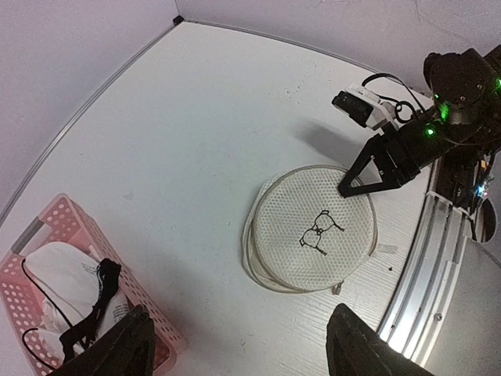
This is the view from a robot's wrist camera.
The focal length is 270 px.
In the left-right direction, the small black drawing located at (324, 222) is displaced from the claw by 3.9 inches to the right.
Measured against the claw, the pink basket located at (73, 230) lies left.
The remaining forward travel before the fingers are even with the pink basket is 10.0 inches.
The fingertips would draw level with the small black drawing located at (324, 222) after a forward move of 7.8 inches.
